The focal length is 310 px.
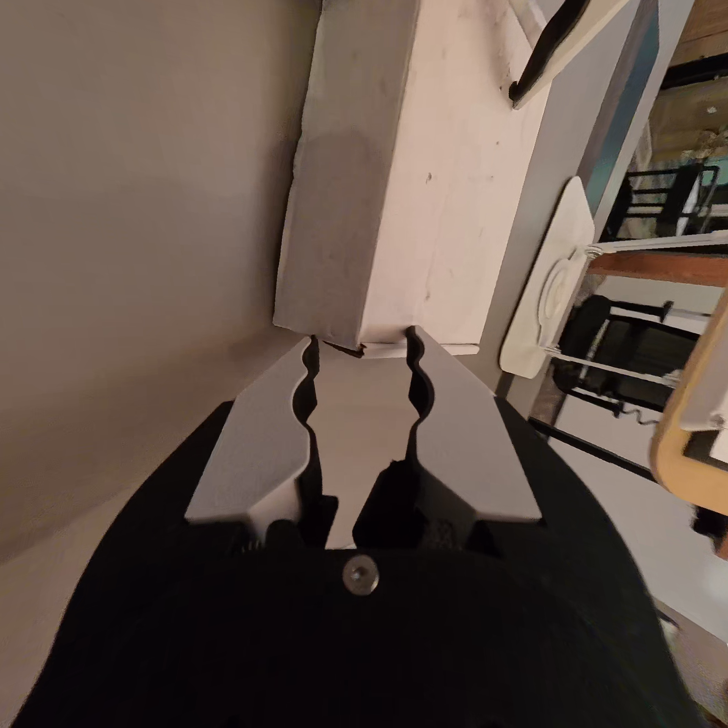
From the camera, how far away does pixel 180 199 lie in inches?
4.49

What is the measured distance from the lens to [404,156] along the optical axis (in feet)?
0.366

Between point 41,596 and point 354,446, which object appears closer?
point 41,596

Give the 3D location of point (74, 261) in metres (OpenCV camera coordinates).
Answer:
(-0.096, -0.034, 0.101)

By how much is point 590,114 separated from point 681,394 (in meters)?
0.291

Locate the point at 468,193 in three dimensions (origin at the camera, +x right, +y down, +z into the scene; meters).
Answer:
(0.049, -0.080, 0.144)

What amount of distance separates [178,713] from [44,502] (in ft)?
0.417

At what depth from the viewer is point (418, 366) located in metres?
0.107

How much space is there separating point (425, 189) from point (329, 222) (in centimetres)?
4.1

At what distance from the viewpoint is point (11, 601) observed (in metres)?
0.119

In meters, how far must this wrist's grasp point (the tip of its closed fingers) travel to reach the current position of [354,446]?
0.111

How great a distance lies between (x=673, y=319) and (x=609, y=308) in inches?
77.63

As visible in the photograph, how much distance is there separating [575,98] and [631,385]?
1.991 meters

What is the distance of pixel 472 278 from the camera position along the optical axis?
16.9 cm

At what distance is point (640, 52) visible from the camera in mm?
350

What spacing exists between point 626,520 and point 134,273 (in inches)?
191.79

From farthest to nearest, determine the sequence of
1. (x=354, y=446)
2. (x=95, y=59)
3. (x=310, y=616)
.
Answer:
(x=354, y=446), (x=95, y=59), (x=310, y=616)

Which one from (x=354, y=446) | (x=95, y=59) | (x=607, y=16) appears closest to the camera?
(x=95, y=59)

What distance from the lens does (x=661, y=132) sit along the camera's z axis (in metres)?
2.816

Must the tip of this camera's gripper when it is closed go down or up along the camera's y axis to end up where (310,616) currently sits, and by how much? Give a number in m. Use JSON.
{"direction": "down", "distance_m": 0.052}

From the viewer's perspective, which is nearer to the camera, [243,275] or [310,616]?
[310,616]

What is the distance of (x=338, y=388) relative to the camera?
20.1 centimetres

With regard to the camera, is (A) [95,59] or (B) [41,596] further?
(B) [41,596]

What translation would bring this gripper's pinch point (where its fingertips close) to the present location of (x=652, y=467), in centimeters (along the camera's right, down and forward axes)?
(26.9, 11.2, 13.3)

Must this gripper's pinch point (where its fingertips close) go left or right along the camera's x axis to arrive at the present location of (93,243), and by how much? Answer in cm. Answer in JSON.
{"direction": "left", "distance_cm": 9.1}

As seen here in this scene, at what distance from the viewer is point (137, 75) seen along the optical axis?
9.7cm

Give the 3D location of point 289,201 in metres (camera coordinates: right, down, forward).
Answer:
(-0.034, -0.074, 0.138)
